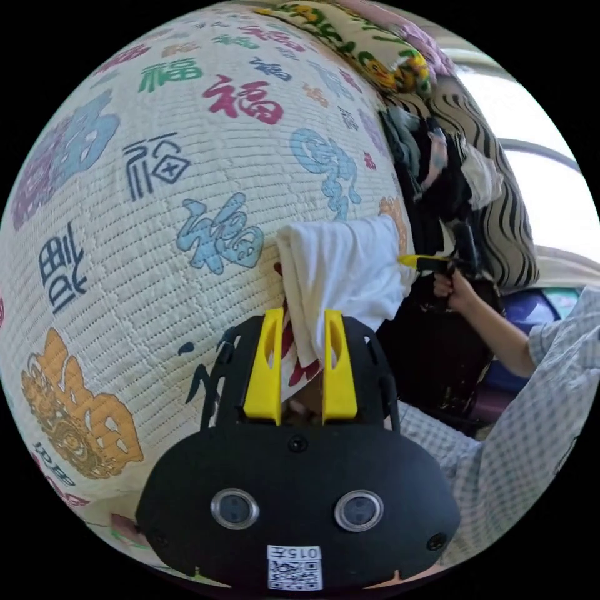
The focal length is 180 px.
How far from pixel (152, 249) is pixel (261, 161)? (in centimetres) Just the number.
14.8
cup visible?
No
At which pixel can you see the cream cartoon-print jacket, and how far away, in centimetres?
No cream cartoon-print jacket in view
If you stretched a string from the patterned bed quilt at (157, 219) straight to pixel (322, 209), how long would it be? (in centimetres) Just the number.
20.2
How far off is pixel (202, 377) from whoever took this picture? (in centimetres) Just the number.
15.2
